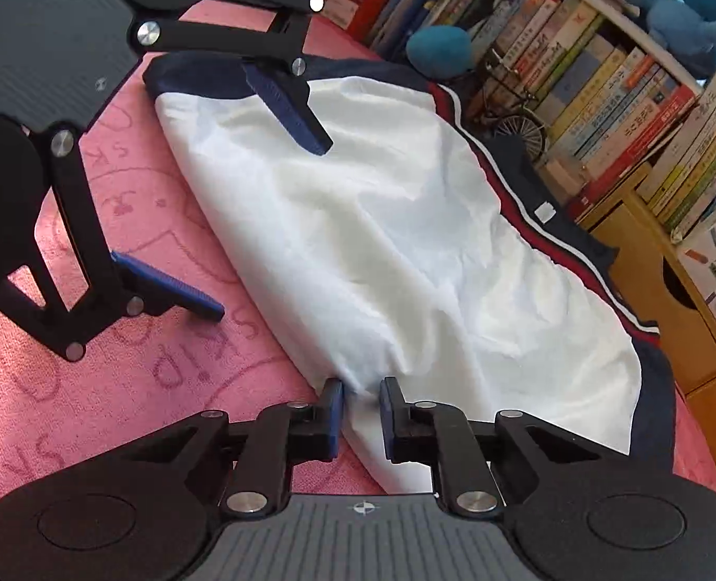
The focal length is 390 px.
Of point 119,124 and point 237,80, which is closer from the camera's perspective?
point 119,124

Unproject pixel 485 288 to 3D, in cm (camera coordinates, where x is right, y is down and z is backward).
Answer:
(7.6, -0.1, -22.6)

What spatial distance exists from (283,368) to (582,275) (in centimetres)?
25.2

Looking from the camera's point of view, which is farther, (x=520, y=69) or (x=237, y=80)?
(x=520, y=69)

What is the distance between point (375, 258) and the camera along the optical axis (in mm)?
171

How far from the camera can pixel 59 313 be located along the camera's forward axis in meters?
0.10

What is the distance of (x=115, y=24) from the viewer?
7.4 centimetres

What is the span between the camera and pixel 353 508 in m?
0.06

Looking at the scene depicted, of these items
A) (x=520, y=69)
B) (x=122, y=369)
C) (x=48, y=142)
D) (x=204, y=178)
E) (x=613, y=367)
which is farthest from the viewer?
(x=520, y=69)

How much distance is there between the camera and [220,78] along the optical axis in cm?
22.7

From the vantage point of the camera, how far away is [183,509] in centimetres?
5.1

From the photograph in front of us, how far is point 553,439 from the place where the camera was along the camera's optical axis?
0.249ft

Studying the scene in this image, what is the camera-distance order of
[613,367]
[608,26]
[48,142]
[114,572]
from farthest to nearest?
[608,26] → [613,367] → [48,142] → [114,572]

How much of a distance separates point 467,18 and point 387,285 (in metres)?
0.39

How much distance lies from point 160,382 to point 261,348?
0.05 metres

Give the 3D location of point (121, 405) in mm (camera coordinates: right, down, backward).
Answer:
(-88, 42, -122)

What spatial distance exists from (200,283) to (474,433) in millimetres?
135

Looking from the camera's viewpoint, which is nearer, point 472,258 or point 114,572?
point 114,572

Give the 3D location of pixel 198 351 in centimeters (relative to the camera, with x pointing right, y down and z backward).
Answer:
(-6.5, 2.5, -14.9)

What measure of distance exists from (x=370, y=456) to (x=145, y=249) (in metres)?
0.13

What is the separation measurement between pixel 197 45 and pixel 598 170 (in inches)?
17.05

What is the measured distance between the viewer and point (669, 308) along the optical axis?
1.102 feet

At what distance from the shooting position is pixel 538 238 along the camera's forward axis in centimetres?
29.7
